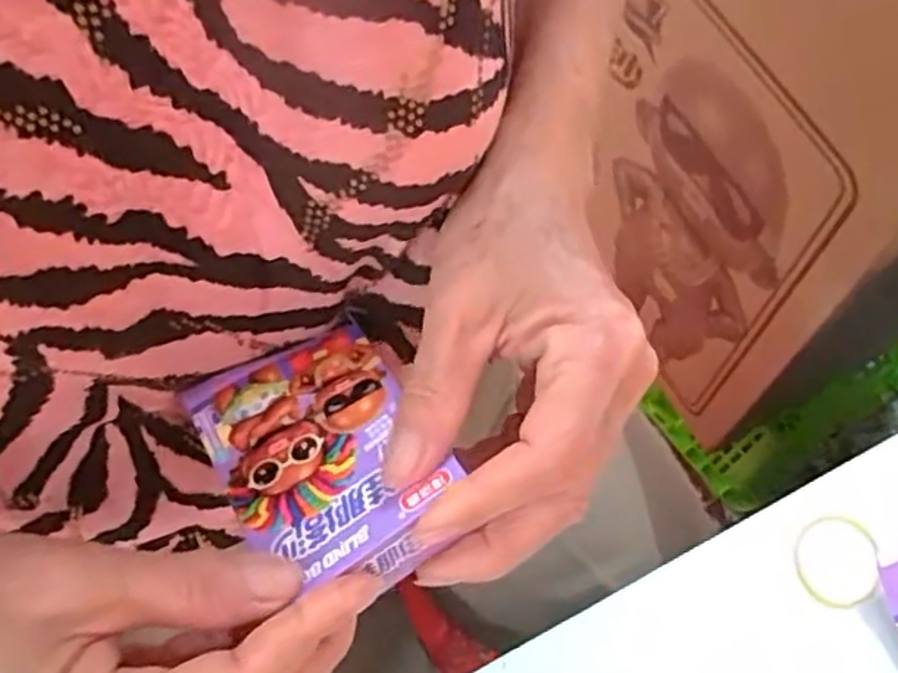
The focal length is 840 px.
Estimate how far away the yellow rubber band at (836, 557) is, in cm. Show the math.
Edges: (836, 514), (836, 610)
True span ~ 4.6 cm
Span in the image = 610 - 514 = 96 px
Depth = focal length * true span / span in the image = 840 * 4.6 / 96 = 40.2 cm
